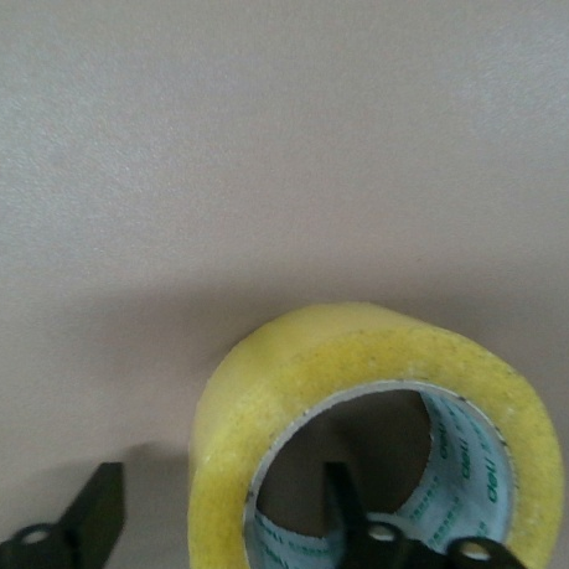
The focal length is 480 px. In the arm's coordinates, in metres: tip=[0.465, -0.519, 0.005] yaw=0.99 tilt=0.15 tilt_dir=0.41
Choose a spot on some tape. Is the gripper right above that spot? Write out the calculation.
Tape: pixel (373, 348)
Going straight down, the gripper lands at: (222, 484)
Offset right in the image ≈ 0.038 m
Offset up in the image ≈ 0.056 m
Image right, in the arm's axes = (cos(yaw), sin(yaw)) = (cos(0.99), sin(0.99)) = (0.549, 0.836)
Image up, in the arm's axes = (-sin(yaw), cos(yaw)) = (-0.836, 0.549)
Move = offset right * image right + offset up * image up = 0.038 * (0.549, 0.836) + 0.056 * (-0.836, 0.549) = (-0.026, 0.063) m
Target = tip + move = (0.465, -0.519) + (-0.026, 0.063) = (0.439, -0.456) m
Distance to move = sqrt((-0.026)^2 + 0.063^2) = 0.068 m
Lined up (within 0.02 m)? 0.068 >= 0.02, so no
